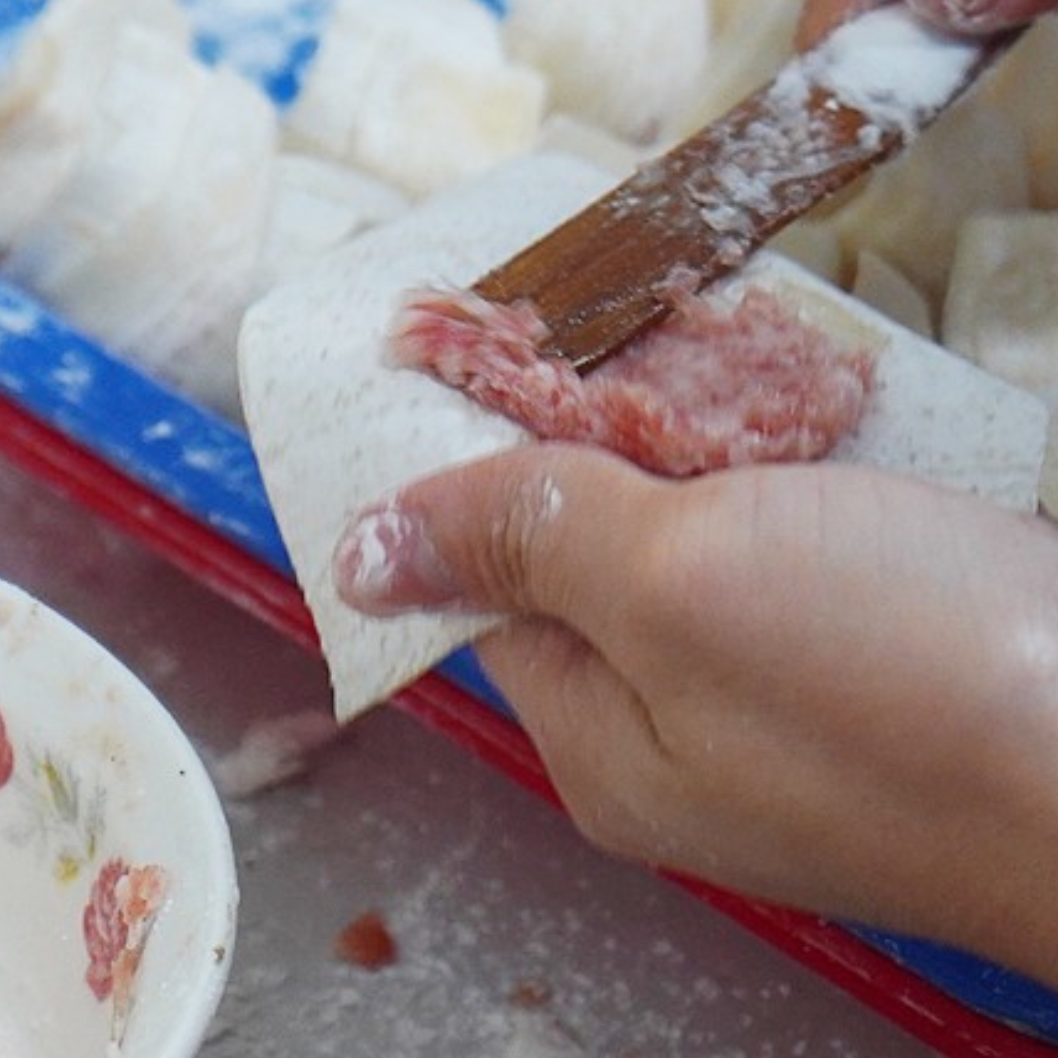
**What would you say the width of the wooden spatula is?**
2 centimetres

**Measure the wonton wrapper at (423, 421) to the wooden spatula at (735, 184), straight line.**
7 centimetres

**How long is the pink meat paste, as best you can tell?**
6 centimetres

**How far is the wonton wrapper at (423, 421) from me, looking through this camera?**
54 centimetres

